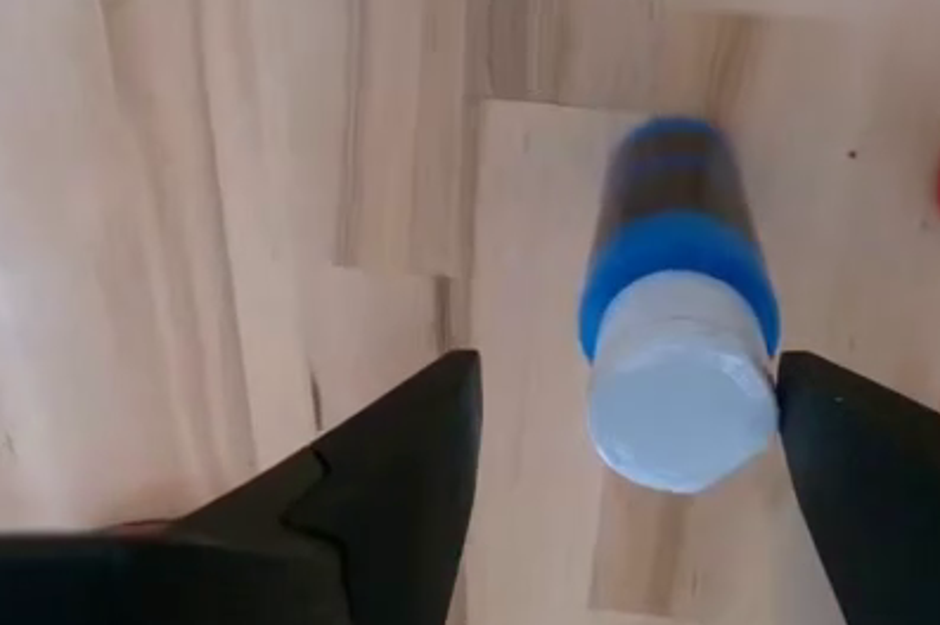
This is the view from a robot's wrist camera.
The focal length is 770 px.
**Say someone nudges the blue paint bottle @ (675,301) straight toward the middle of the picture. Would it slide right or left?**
Left.

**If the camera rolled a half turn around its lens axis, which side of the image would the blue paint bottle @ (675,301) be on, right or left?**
Left.

